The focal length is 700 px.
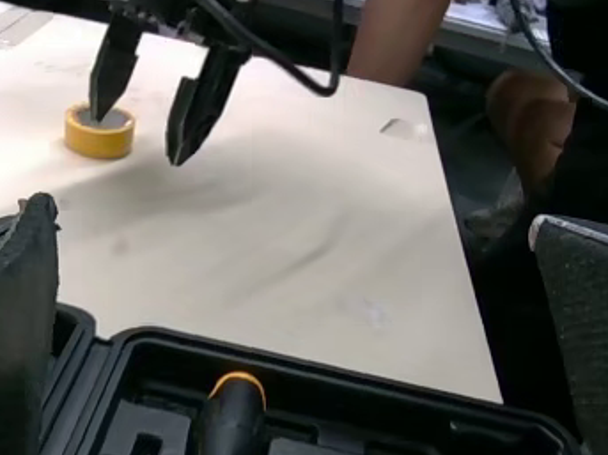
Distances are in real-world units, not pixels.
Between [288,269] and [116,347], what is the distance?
165 millimetres

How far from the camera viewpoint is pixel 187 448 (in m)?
0.237

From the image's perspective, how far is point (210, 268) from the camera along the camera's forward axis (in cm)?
39.4

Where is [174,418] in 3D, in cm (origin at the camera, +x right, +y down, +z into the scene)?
(-4.7, 6.9, 24.5)

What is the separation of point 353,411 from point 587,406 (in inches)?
7.90

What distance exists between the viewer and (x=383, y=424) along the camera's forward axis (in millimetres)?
281

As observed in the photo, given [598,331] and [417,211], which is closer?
[598,331]

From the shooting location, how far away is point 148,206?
0.433 m

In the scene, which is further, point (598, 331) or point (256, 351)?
point (256, 351)

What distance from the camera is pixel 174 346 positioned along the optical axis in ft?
0.891

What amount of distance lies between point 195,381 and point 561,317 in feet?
0.660

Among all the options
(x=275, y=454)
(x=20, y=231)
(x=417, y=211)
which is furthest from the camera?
(x=417, y=211)

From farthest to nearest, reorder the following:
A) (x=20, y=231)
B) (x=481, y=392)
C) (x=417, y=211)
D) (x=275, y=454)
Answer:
(x=417, y=211) > (x=481, y=392) > (x=275, y=454) > (x=20, y=231)

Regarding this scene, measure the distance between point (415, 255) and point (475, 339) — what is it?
3.39 inches

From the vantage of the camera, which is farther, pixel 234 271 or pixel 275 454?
pixel 234 271

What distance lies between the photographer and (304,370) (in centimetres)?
27.8

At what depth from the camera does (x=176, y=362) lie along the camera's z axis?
27.2cm

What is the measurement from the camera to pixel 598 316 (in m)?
0.085

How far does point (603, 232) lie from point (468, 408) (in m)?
0.212

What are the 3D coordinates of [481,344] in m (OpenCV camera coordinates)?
(0.097, 0.065, 0.390)

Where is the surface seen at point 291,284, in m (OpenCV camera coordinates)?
(-0.008, 0.033, 0.401)

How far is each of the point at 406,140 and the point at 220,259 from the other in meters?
0.302

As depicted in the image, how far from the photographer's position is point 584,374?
0.087 meters
